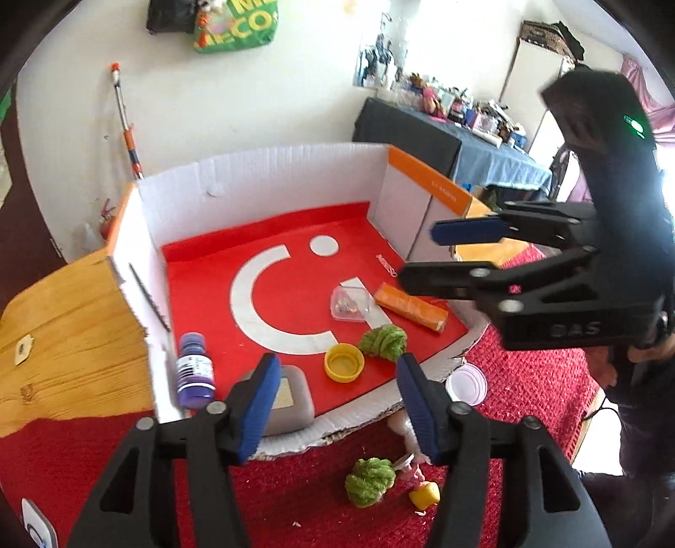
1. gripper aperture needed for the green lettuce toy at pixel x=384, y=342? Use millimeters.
About 37 mm
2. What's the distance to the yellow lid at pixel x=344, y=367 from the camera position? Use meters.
About 0.202 m
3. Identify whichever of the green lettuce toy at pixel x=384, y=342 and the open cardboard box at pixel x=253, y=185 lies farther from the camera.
The open cardboard box
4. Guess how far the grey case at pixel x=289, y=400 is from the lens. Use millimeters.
About 157 mm
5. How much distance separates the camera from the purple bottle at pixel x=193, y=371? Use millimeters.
About 155 mm
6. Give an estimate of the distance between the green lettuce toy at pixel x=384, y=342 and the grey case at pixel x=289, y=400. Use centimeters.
About 8.5 cm
